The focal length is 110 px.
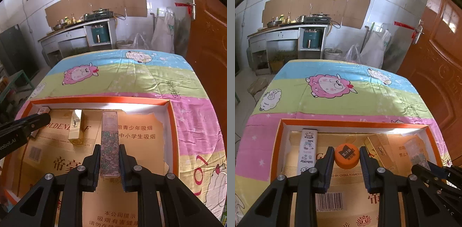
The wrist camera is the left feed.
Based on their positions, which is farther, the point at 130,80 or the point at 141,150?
the point at 130,80

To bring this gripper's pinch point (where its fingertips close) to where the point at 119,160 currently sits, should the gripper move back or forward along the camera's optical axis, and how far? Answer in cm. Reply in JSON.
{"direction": "back", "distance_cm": 2.6}

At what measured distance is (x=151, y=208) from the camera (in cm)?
3.8

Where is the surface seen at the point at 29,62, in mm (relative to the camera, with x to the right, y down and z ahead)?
(-1931, -1238, 1718)

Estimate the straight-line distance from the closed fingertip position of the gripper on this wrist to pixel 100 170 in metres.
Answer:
0.035

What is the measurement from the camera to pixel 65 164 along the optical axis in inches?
5.44

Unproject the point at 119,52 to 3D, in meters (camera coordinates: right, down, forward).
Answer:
(0.024, -0.228, 0.356)

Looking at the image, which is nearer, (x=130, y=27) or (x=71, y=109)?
(x=71, y=109)

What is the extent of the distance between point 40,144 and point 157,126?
0.209m

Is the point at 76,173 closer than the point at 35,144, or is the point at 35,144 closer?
the point at 76,173

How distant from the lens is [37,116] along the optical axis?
12.7 cm

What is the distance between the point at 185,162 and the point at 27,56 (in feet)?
9.563

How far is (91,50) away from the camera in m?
1.382

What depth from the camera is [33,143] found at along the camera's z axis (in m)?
0.164

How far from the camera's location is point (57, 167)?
13.5cm

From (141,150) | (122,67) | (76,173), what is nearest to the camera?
(76,173)

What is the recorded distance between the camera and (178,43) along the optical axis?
918 mm

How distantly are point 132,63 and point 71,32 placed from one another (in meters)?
1.403

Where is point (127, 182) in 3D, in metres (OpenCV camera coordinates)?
(0.010, 0.050, 0.067)

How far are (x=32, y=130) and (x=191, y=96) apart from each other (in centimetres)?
30.4

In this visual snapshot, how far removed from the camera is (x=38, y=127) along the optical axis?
12.4 centimetres

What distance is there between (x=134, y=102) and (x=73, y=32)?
154.2cm

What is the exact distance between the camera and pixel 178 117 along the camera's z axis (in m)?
0.170

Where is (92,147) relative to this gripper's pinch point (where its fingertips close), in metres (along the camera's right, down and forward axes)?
(-0.028, 0.007, 0.025)

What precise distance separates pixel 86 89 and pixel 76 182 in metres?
0.218

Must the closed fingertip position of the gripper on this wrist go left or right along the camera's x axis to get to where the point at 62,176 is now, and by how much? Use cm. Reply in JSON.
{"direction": "left", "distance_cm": 3.7}

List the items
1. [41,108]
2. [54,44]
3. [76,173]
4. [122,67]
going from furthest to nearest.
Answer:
1. [54,44]
2. [122,67]
3. [41,108]
4. [76,173]
